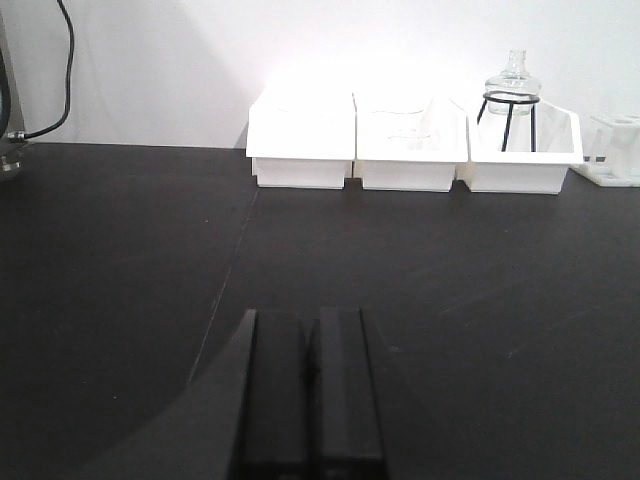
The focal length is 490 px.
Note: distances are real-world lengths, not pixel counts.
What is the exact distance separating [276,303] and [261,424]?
1.226ft

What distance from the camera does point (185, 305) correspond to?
1.459 ft

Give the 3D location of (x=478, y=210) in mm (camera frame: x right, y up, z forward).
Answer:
(226, 14, 661)

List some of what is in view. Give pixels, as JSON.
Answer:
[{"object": "wire stand", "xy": [508, 122]}]

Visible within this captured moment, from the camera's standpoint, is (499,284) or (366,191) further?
(366,191)

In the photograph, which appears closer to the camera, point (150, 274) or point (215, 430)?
point (215, 430)

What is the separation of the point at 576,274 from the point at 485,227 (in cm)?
12.6

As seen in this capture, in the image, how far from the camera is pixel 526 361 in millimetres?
385

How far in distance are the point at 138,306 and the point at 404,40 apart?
625mm

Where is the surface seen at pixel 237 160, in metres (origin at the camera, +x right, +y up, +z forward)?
(-0.122, 0.103, 0.845)

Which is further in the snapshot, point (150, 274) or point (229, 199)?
point (229, 199)

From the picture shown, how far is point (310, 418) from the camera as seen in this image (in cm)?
8.2

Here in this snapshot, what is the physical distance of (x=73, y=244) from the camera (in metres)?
0.55

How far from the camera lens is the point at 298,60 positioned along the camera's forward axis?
848mm

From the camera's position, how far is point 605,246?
571mm

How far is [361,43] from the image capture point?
83.4 centimetres

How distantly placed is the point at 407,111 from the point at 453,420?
0.51m

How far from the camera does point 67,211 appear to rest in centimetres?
62.9
